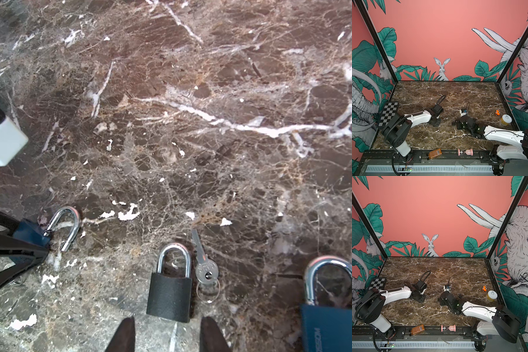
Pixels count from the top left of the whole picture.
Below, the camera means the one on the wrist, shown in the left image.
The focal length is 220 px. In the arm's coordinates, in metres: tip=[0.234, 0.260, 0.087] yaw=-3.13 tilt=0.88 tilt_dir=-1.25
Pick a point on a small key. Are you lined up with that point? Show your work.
Small key: at (206, 269)
Going straight down, the gripper lands at: (199, 313)
Gap right in the image ~ 0.007 m
Gap up in the image ~ 0.028 m
Image right, in the arm's axes = (cos(yaw), sin(yaw)) = (cos(-3.13), sin(-3.13)) = (-1.000, -0.012)
Image up, in the arm's axes = (-sin(yaw), cos(yaw)) = (0.012, -1.000)
Move = gap right * image right + gap up * image up = 0.007 * (-1.000, -0.012) + 0.028 * (0.012, -1.000) = (-0.007, -0.028) m
New position = tip + move = (0.234, 0.260) + (-0.007, -0.028) = (0.227, 0.232) m
Distance to move = sqrt((-0.007)**2 + (-0.028)**2) = 0.029 m
Lined up (within 0.02 m)? 0.029 >= 0.02, so no
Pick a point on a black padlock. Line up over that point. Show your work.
Black padlock: at (169, 294)
Going straight down, the gripper lands at: (199, 313)
Gap right in the image ~ -0.018 m
Gap up in the image ~ 0.012 m
Image right, in the arm's axes = (cos(yaw), sin(yaw)) = (cos(-3.13), sin(-3.13)) = (-1.000, -0.012)
Image up, in the arm's axes = (-sin(yaw), cos(yaw)) = (0.012, -1.000)
Move = gap right * image right + gap up * image up = -0.018 * (-1.000, -0.012) + 0.012 * (0.012, -1.000) = (0.018, -0.012) m
New position = tip + move = (0.234, 0.260) + (0.018, -0.012) = (0.252, 0.248) m
Distance to move = sqrt(0.018**2 + (-0.012)**2) = 0.022 m
Already lined up (within 0.02 m)? 0.022 >= 0.02, so no
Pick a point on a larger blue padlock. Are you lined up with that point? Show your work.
Larger blue padlock: at (344, 343)
Going straight down, the gripper lands at: (199, 313)
Gap right in the image ~ 0.082 m
Gap up in the image ~ -0.011 m
Image right, in the arm's axes = (cos(yaw), sin(yaw)) = (cos(-3.13), sin(-3.13)) = (-1.000, -0.012)
Image up, in the arm's axes = (-sin(yaw), cos(yaw)) = (0.012, -1.000)
Move = gap right * image right + gap up * image up = 0.082 * (-1.000, -0.012) + (-0.011) * (0.012, -1.000) = (-0.082, 0.010) m
New position = tip + move = (0.234, 0.260) + (-0.082, 0.010) = (0.152, 0.270) m
Distance to move = sqrt((-0.082)**2 + 0.010**2) = 0.083 m
Lined up (within 0.02 m)? 0.083 >= 0.02, so no
